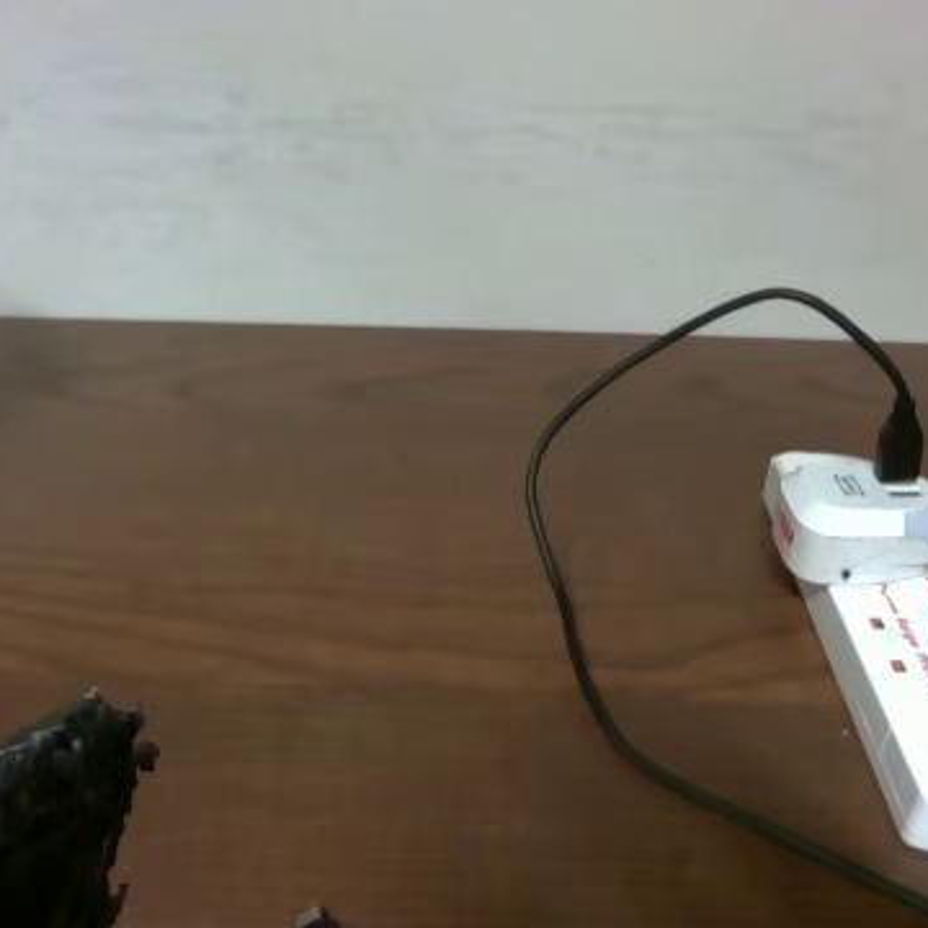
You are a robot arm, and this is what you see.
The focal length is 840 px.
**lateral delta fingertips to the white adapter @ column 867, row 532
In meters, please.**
The lateral shift required before the jaws line up with the white adapter @ column 867, row 532 is 0.134 m to the right.

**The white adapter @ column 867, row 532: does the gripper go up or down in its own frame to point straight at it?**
To aim directly at the white adapter @ column 867, row 532, the end effector must shift, in its own frame, down.

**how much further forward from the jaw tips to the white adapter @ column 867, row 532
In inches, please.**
The along-axis distance from the fingertips to the white adapter @ column 867, row 532 works out to 8.5 in.

